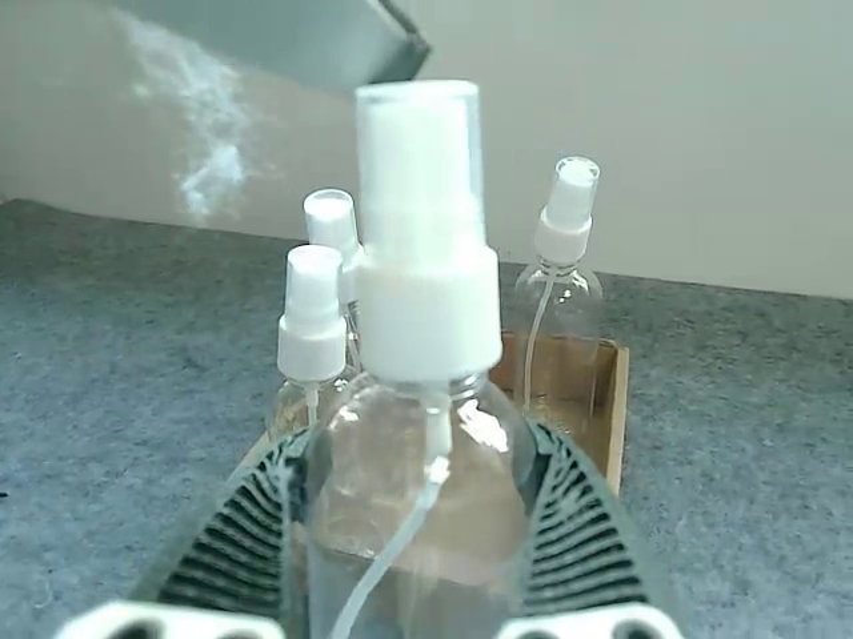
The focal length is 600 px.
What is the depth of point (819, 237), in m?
0.404
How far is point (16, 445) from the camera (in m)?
0.333
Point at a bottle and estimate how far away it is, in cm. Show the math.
Pixel: (557, 296)
Endpoints: (513, 297), (601, 297)
Apparent span = 601 − 513 = 88 px
Real span ≈ 4.1 cm
Depth = focal length × real span ÷ apparent span = 600 × 4.1 ÷ 88 = 28.0 cm
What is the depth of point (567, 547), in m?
0.089
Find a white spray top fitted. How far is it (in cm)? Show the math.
Pixel: (561, 238)
Endpoints: (555, 263), (581, 157)
Apparent span = √((581 − 555)² + (263 − 157)²) = 109 px
Real span ≈ 4.5 cm
Depth = focal length × real span ÷ apparent span = 600 × 4.5 ÷ 109 = 24.8 cm
